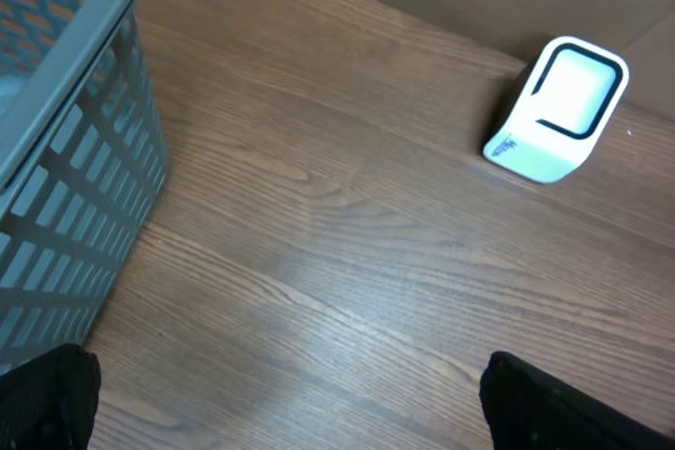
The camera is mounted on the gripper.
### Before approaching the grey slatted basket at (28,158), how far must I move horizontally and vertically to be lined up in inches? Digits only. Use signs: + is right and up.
(-4.1, +1.0)

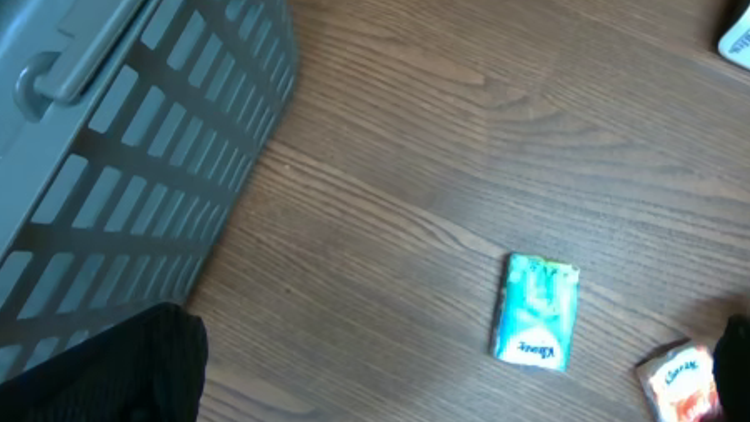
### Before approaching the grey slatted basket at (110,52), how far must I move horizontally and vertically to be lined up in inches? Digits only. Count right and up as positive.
(-4.1, +1.0)

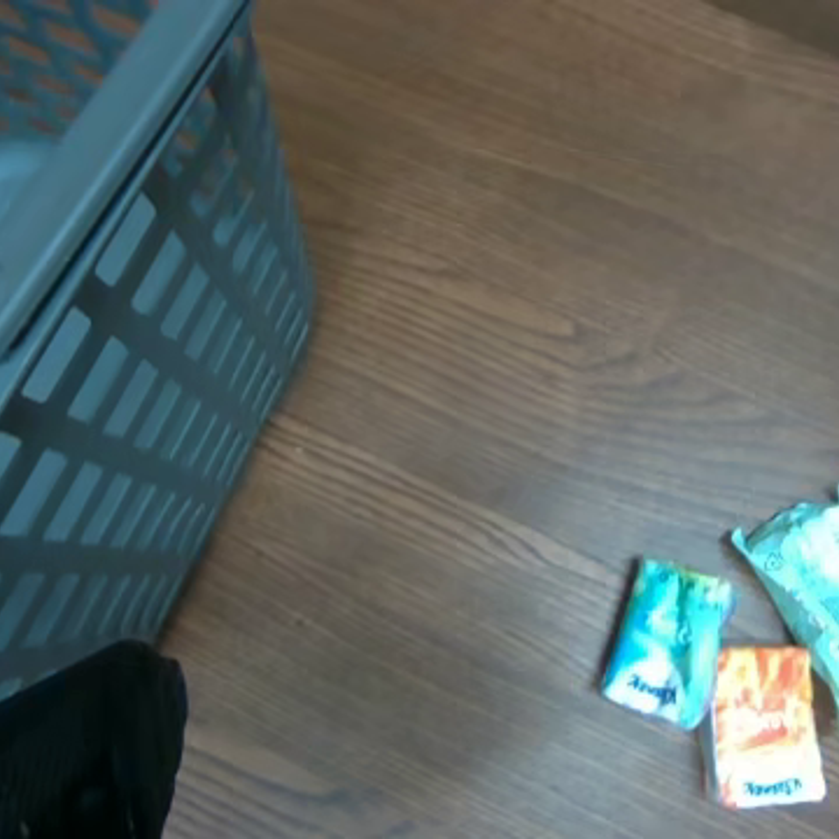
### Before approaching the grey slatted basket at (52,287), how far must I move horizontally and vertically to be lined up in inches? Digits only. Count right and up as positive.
(-4.1, +1.1)

